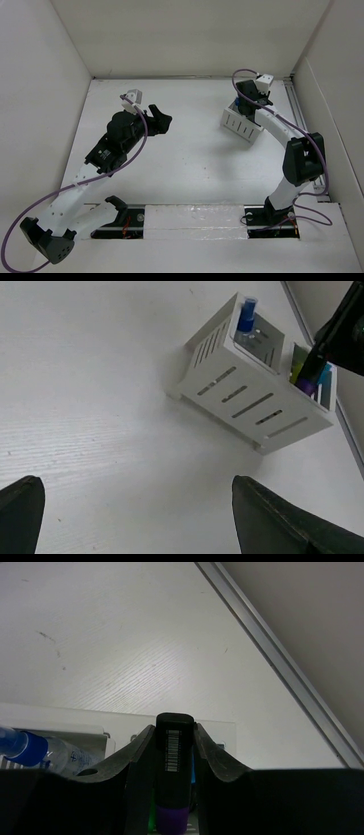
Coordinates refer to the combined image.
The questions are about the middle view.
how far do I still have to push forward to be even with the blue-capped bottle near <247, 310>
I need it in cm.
35.6 cm
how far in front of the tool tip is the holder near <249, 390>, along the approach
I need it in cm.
28.2 cm
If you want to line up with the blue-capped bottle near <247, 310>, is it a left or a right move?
right
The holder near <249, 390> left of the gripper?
no
